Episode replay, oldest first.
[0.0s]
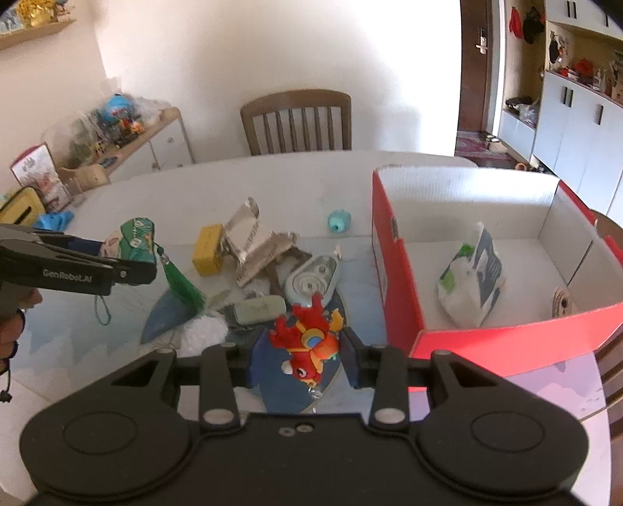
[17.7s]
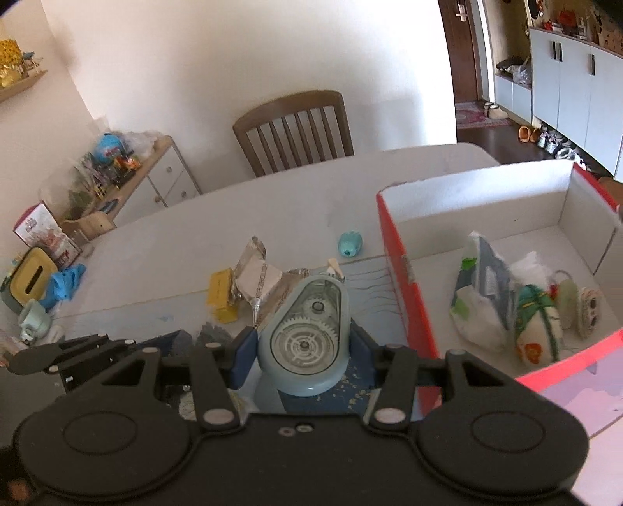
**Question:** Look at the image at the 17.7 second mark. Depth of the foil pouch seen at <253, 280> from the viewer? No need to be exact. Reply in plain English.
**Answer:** Somewhere near 338 millimetres.

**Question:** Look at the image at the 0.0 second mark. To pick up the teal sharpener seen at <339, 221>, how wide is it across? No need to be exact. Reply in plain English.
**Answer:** Around 33 millimetres across.

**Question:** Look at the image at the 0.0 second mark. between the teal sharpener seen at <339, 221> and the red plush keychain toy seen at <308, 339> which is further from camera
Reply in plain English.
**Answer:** The teal sharpener lies farther out.

